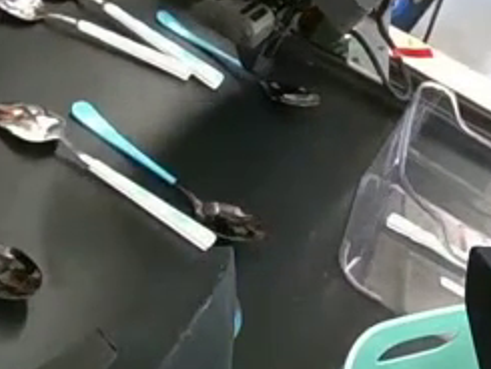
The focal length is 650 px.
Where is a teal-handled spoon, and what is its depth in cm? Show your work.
Location: (221, 215)
Opposite edges: (71, 111), (254, 238)
Apparent size = √((254 - 71)² + (238 - 111)²) = 223 px
Actual size ≈ 16.4 cm
Distance = focal length · actual size / apparent size = 650 · 16.4 / 223 = 47.8 cm
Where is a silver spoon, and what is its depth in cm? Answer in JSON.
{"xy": [17, 1], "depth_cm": 52.3}
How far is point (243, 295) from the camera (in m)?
0.45
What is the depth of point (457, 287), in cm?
55.2
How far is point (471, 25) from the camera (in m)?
3.23
